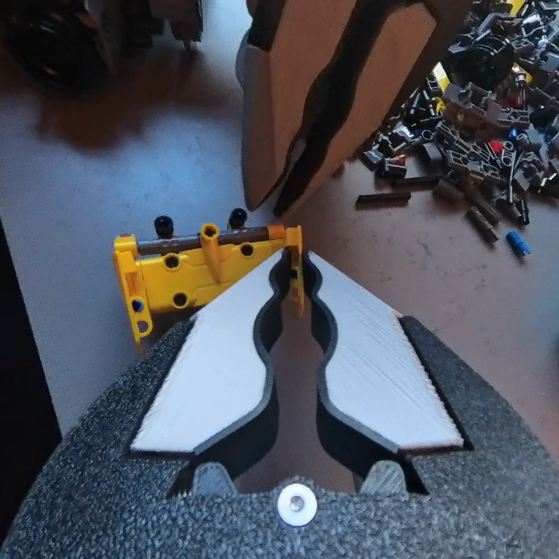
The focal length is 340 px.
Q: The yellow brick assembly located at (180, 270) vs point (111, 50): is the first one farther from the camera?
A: No.
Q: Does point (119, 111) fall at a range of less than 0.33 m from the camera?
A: Yes.
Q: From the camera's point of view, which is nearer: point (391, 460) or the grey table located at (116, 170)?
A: Point (391, 460).
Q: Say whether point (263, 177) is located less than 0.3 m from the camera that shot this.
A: Yes.
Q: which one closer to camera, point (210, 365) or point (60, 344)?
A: Point (210, 365).
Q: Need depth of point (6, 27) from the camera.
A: Approx. 0.167 m.
